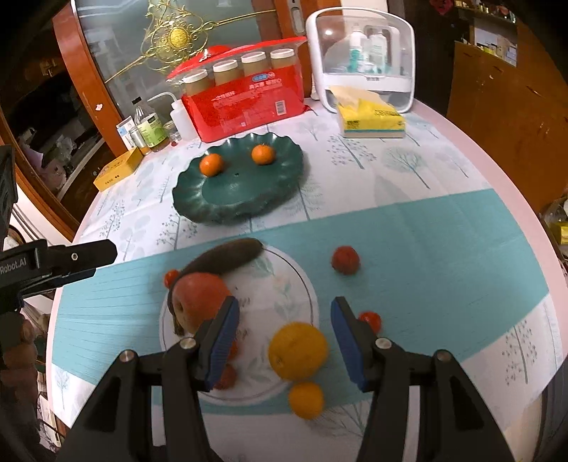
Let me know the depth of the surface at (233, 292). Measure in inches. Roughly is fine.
10 in

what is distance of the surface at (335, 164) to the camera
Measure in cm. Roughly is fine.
36 cm

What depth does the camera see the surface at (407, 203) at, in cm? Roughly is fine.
28 cm

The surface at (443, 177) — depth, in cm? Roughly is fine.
30 cm

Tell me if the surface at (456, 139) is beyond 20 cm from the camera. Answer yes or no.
yes

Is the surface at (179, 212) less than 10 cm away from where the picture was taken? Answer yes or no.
no

